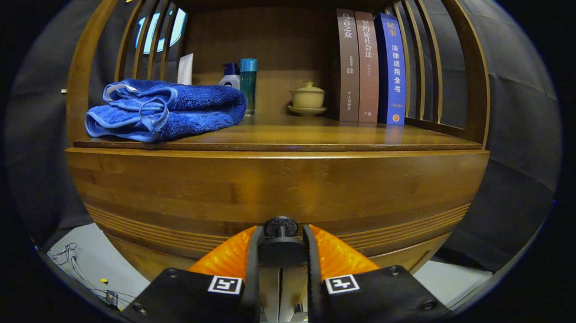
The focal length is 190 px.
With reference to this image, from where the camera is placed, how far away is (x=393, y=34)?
245 millimetres

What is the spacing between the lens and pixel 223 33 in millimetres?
377

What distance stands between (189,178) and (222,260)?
72 millimetres

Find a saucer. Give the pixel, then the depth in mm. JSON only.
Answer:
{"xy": [308, 112], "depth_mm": 380}

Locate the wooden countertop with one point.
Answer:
[315,136]

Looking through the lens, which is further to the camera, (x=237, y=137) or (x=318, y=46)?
(x=318, y=46)

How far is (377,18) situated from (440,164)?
0.342 metres

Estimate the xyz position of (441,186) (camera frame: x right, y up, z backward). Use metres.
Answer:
(0.157, -0.032, -0.151)

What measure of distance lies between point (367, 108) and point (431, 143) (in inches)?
7.31

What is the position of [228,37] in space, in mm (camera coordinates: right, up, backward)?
(-154, 367, -382)

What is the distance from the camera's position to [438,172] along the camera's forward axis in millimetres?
146

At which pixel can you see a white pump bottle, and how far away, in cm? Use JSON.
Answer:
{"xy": [229, 76], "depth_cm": 37.6}

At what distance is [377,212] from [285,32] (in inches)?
19.70

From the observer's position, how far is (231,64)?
37.0 cm

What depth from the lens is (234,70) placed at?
37.5 centimetres

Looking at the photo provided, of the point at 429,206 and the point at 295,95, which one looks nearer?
the point at 429,206

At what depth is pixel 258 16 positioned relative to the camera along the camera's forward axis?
367mm

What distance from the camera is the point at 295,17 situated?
375mm

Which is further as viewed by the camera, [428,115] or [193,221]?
[428,115]

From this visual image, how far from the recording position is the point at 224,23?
0.365 meters

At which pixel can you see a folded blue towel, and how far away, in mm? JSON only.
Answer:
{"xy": [165, 110], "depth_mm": 121}

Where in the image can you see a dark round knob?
(280,227)
